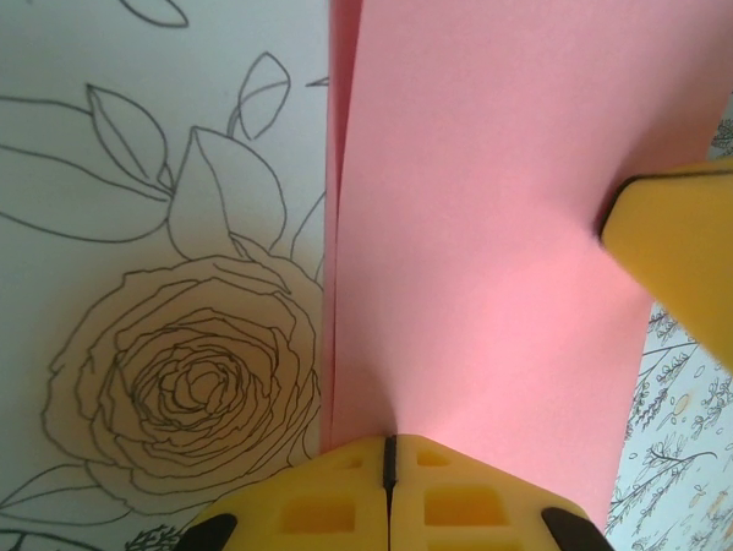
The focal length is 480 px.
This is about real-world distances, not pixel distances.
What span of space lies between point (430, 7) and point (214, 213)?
0.04 metres

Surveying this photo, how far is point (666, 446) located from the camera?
176 millimetres

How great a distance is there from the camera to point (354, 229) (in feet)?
0.24

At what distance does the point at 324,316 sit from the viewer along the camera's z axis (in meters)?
0.07

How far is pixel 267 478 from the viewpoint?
0.263ft

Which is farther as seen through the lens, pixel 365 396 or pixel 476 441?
pixel 476 441

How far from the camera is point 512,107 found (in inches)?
3.08

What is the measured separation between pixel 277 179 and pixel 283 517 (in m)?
0.05

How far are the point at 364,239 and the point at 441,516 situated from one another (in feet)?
0.14

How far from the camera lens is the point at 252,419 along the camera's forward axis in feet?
0.25

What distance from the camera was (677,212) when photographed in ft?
0.27

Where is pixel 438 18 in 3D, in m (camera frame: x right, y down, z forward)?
(0.010, -0.036, 0.067)

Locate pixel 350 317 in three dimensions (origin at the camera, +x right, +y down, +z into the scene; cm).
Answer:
(-0.3, 0.7, 7.8)

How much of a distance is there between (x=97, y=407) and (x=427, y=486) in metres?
0.05

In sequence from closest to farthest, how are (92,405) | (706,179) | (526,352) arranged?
1. (92,405)
2. (706,179)
3. (526,352)

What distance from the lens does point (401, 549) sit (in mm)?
54

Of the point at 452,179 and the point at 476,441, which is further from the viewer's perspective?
the point at 476,441
